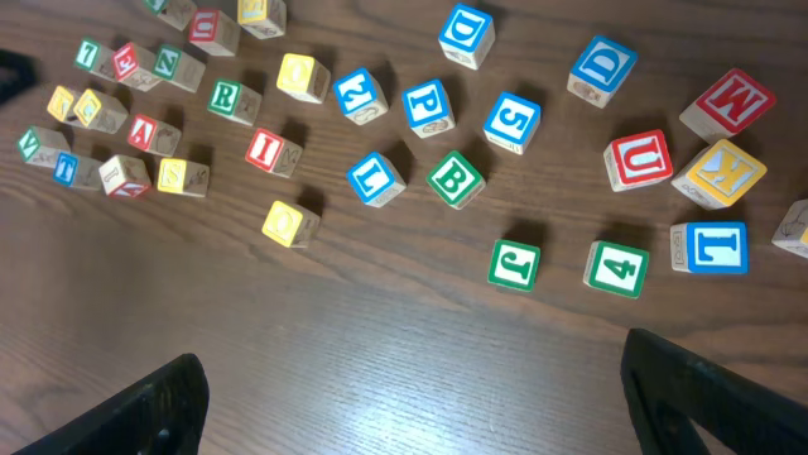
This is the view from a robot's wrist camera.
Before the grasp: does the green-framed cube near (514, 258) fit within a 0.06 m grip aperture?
Yes
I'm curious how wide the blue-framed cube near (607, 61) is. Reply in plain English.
Somewhere near 0.032 m.
